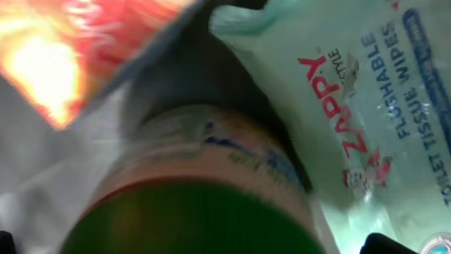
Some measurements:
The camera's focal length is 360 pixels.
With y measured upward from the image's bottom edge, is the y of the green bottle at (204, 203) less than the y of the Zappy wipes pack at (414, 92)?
Yes.

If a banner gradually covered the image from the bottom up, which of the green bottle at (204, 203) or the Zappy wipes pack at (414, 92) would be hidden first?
The green bottle.

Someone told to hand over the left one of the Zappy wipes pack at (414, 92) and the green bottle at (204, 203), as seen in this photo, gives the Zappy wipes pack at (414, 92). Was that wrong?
Yes.

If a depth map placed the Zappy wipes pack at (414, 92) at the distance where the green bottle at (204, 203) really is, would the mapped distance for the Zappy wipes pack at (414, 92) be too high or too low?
Too low.

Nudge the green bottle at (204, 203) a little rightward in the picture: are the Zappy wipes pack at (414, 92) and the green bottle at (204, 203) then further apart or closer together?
Closer together.

